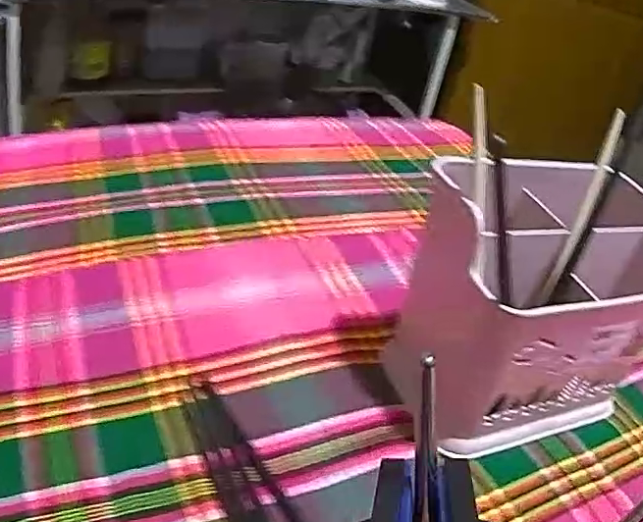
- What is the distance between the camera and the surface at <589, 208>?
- 12.2 inches.
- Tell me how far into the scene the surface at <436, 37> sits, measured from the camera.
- 57.7 inches.
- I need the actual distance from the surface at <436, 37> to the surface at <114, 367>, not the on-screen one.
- 53.3 inches.
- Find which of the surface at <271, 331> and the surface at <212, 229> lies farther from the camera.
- The surface at <212, 229>.
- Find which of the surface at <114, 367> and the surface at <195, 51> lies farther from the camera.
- The surface at <195, 51>.
